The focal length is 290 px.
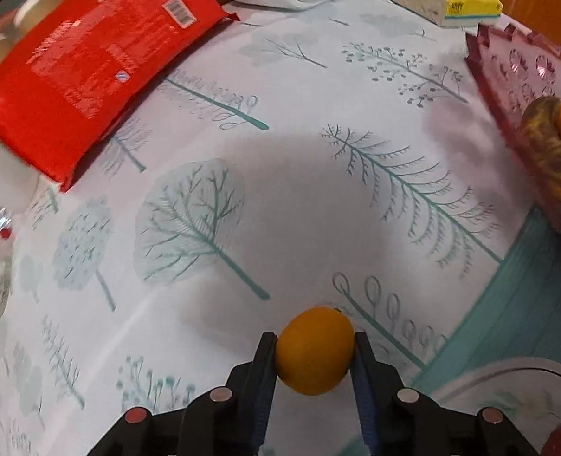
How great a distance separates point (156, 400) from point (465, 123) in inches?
11.45

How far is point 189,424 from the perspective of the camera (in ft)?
0.196

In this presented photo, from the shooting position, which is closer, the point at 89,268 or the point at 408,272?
the point at 408,272

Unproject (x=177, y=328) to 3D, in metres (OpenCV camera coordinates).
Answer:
(-0.063, 0.058, 0.155)

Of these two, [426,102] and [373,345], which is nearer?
[373,345]

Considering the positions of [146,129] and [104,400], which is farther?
[146,129]

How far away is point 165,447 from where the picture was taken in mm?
59

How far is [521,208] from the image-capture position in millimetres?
142

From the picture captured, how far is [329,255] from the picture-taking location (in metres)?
0.155

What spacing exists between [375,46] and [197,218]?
23.7 cm

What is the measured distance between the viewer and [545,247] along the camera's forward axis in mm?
128

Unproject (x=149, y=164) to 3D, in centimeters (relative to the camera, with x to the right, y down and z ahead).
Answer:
(-11.0, -5.6, 21.8)

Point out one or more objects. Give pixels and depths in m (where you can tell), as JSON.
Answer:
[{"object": "red packet", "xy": [78, 57]}, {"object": "small orange", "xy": [314, 350], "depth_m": 0.094}]

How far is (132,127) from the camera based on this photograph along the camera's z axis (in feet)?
0.821

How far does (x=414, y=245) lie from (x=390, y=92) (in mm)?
133

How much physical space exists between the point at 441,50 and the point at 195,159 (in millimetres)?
267

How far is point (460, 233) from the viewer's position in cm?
14.5

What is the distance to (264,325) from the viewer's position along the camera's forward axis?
0.146 meters
